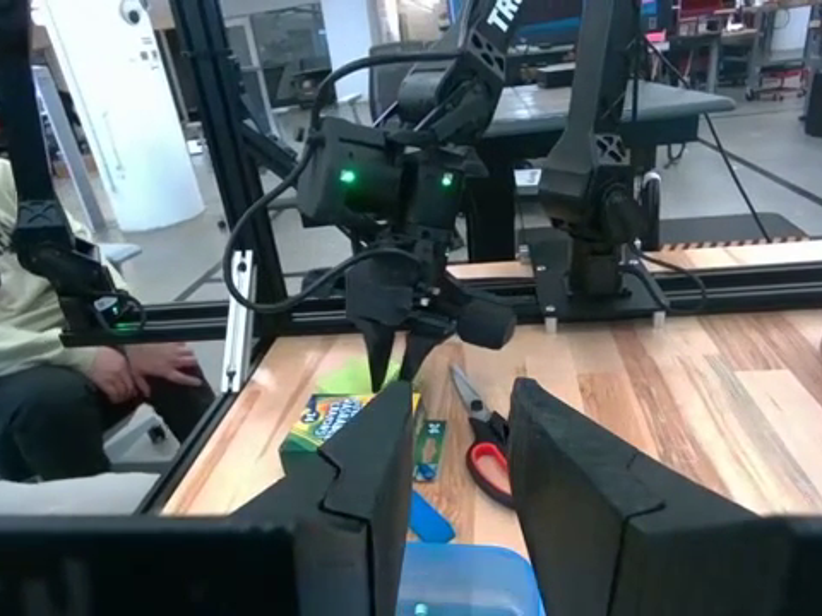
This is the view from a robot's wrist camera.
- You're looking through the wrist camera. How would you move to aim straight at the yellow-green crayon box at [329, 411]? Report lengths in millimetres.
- 70mm to the left, 180mm down.
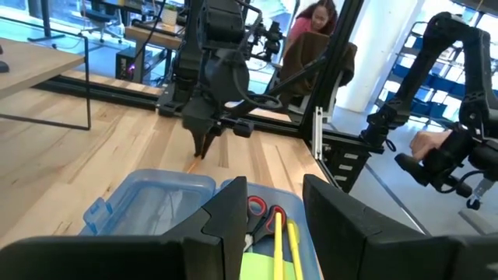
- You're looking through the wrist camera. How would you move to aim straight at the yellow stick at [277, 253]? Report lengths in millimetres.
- 24mm to the right, 199mm down.
